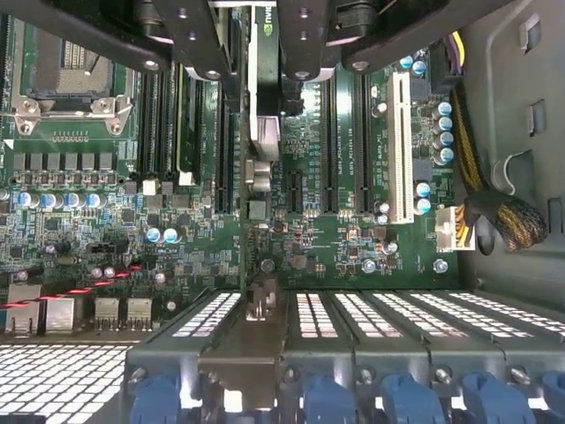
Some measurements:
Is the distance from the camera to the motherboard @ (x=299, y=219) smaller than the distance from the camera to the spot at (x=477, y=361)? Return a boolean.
false
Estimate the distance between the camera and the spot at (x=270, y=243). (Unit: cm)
20.3
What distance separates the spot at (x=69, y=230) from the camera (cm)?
20.5
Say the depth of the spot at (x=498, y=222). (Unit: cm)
14.0
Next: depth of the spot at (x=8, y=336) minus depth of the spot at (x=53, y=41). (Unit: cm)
-4.2
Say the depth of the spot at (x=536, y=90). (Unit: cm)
14.8
